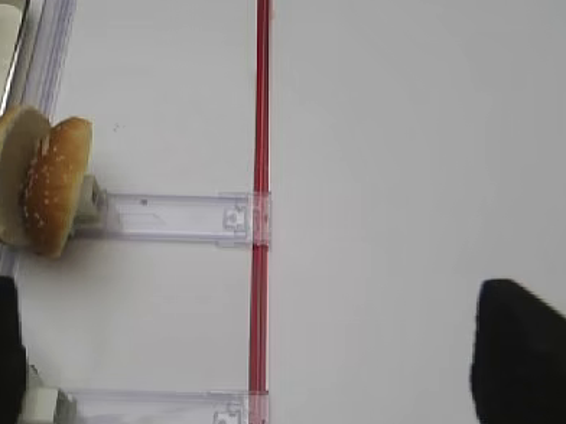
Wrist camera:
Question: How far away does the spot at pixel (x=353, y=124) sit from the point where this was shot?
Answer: around 20.8 inches

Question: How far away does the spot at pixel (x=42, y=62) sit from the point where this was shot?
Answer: around 21.0 inches

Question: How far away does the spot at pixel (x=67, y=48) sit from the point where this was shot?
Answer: around 21.3 inches

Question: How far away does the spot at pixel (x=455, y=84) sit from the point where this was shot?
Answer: around 21.7 inches

